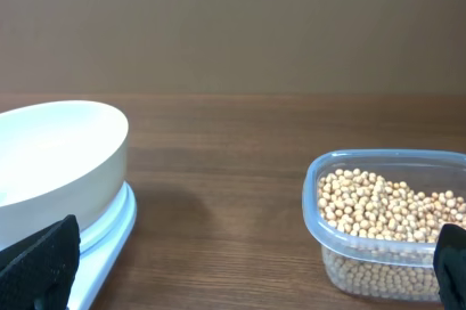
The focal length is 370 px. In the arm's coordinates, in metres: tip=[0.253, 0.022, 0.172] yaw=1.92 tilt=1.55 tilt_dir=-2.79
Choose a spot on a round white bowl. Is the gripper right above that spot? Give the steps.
Round white bowl: at (27, 169)
Going straight down, the gripper lands: below the image
Offset right in the image ≈ -0.239 m
Offset up in the image ≈ 0.232 m
Image right, in the arm's axes = (cos(yaw), sin(yaw)) = (cos(1.92), sin(1.92)) = (-0.342, 0.940)
Image up, in the arm's axes = (-sin(yaw), cos(yaw)) = (-0.940, -0.342)
Move = offset right · image right + offset up · image up = -0.239 · (-0.342, 0.940) + 0.232 · (-0.940, -0.342) = (-0.136, -0.304) m
Goal = tip + move = (0.253, 0.022) + (-0.136, -0.304) = (0.117, -0.282) m
Length of the move = √((-0.136)² + (-0.304)²) = 0.333 m
Lined up (within 0.02 m)? 0.333 ≥ 0.02, so no
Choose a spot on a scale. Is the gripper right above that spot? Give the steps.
Scale: at (104, 237)
Going straight down, the gripper lands: below the image
Offset right in the image ≈ -0.139 m
Offset up in the image ≈ 0.162 m
Image right, in the arm's axes = (cos(yaw), sin(yaw)) = (cos(1.92), sin(1.92)) = (-0.342, 0.940)
Image up, in the arm's axes = (-sin(yaw), cos(yaw)) = (-0.940, -0.342)
Move = offset right · image right + offset up · image up = -0.139 · (-0.342, 0.940) + 0.162 · (-0.940, -0.342) = (-0.105, -0.186) m
Goal = tip + move = (0.253, 0.022) + (-0.105, -0.186) = (0.148, -0.164) m
Length of the move = √((-0.105)² + (-0.186)²) = 0.214 m
Lined up (within 0.02 m)? 0.214 ≥ 0.02, so no
